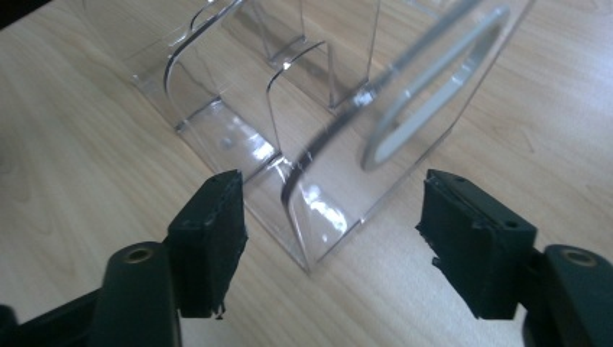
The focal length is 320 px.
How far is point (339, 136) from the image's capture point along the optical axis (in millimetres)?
244

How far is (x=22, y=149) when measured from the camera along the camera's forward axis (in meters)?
0.266

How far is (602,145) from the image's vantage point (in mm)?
223

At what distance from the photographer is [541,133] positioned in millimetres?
231

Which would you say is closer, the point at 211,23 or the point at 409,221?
the point at 409,221

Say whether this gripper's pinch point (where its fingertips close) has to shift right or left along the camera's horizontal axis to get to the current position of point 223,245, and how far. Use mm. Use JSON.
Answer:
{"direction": "left", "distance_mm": 30}

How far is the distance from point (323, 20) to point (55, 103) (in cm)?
26.0

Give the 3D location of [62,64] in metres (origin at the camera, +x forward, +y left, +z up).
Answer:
(0.307, 0.240, 0.107)

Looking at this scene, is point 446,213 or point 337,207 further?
point 337,207

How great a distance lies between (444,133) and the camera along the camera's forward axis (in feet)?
0.777

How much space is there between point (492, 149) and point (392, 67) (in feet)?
0.342

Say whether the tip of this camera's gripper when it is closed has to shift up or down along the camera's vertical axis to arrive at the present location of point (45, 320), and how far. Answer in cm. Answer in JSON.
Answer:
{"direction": "down", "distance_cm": 2.0}

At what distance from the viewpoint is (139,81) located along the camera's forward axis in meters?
0.287

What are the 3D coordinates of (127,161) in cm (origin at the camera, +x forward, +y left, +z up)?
(25.1, 14.3, 0.9)

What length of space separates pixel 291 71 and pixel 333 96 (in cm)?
4.7

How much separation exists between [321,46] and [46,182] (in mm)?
256

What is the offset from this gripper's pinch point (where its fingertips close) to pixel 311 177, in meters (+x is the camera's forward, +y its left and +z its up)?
(0.118, 0.005, 0.004)

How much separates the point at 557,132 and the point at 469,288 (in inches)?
8.67

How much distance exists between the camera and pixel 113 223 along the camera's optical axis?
0.750ft

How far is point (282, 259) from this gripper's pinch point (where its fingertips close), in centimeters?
11.0

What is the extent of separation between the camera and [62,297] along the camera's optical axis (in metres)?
0.209

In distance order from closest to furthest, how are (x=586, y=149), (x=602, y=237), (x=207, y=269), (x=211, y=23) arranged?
(x=207, y=269) → (x=602, y=237) → (x=586, y=149) → (x=211, y=23)

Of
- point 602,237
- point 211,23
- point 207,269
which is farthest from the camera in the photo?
point 211,23

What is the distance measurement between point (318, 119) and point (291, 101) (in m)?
0.029

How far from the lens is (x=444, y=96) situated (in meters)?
0.252

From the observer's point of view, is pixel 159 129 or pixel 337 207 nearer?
pixel 337 207

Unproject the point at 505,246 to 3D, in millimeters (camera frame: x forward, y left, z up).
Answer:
(68, -43, -16)
